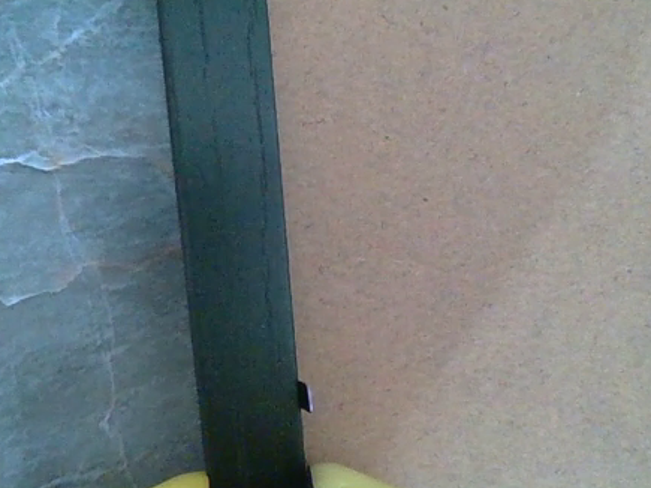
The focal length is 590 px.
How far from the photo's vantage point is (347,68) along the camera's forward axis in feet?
0.322

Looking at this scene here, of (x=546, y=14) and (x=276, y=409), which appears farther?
(x=546, y=14)

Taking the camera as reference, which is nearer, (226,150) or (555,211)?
(226,150)

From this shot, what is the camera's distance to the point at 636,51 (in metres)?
0.111

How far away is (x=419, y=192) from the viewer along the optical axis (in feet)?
0.337

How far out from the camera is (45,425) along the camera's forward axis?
0.300ft

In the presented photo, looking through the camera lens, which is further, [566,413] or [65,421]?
[566,413]

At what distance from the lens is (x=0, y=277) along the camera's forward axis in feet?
0.290

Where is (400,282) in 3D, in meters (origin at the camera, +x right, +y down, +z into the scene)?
(0.013, 0.007, 0.103)

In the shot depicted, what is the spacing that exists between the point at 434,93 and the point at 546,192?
27 mm

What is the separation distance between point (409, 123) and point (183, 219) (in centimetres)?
4.3

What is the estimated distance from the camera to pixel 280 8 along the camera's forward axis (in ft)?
0.312

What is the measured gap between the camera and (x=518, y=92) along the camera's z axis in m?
0.106

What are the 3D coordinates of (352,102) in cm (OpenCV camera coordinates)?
(0.4, -2.3, 9.9)

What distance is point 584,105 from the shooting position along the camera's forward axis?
4.31 inches

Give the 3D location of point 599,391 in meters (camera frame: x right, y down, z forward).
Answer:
(0.051, 0.028, 0.114)

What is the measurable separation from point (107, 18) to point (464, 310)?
0.077 metres

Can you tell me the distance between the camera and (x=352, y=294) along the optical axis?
101 millimetres

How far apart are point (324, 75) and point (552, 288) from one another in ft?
0.183

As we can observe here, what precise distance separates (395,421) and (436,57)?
6.3 cm
